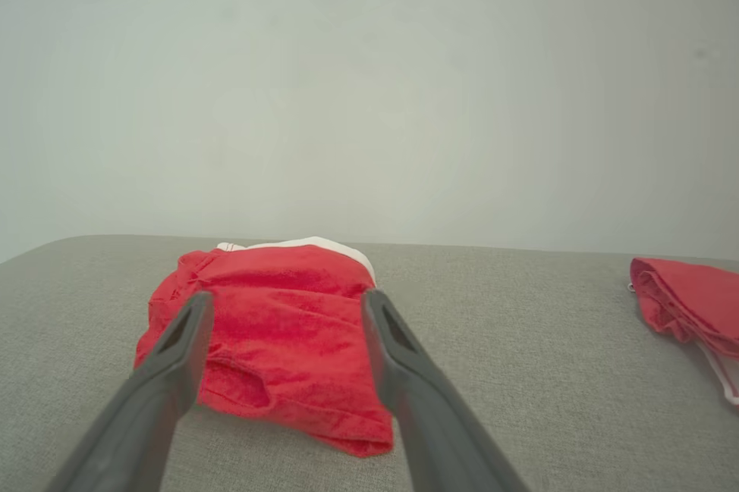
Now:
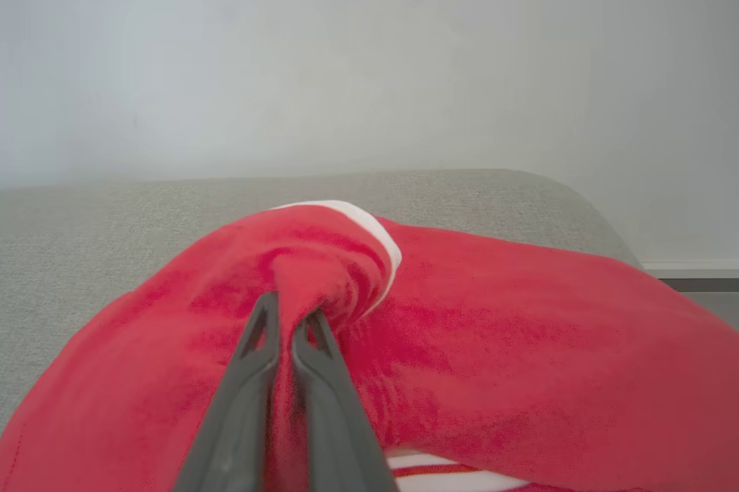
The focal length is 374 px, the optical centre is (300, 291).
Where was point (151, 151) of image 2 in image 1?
[383, 215]
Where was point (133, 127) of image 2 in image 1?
[377, 196]
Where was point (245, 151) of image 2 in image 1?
[464, 221]
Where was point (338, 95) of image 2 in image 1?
[558, 183]
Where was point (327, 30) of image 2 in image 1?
[560, 136]
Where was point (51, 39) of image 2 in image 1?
[342, 130]
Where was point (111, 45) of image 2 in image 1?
[385, 137]
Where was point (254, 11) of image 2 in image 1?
[505, 120]
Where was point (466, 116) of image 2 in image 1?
[670, 206]
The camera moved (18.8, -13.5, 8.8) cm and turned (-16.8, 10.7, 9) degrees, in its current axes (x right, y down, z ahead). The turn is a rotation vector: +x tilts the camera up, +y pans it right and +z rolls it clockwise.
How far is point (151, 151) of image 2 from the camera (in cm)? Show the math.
Match in image 1: (383, 215)
Lens distortion: small
With the camera's turn undone = (383, 215) rotated by (16.8, -10.7, -9) degrees = (294, 85)
Disparity in x = 294 − 151 = 143 px
Pixels from centre = 294 − 300 = -6 px
Depth = (focal length × move right − pixels from centre × move ahead) / disparity = (374 × 18.8 − (-6) × 8.8) / 143 = (7031.2 − (-52.8)) / 143 = 7084 / 143 = 49.5 cm
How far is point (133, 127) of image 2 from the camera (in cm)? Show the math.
Match in image 1: (377, 196)
Lens distortion: small
With the camera's turn undone = (377, 196) rotated by (16.8, -10.7, -9) degrees = (284, 62)
Disparity in x = 284 − 133 = 151 px
Pixels from centre = 284 − 300 = -16 px
Depth = (focal length × move right − pixels from centre × move ahead) / disparity = (374 × 18.8 − (-16) × 8.8) / 151 = (7031.2 − (-140.8)) / 151 = 7172 / 151 = 47.5 cm
